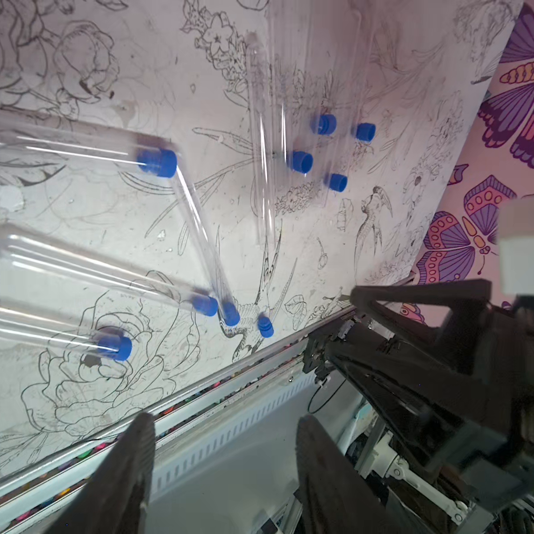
measured fingertip distance to the blue stopper at <303, 160>: 0.207 meters
the tube at <33, 252> distance from fingertips: 0.136 meters
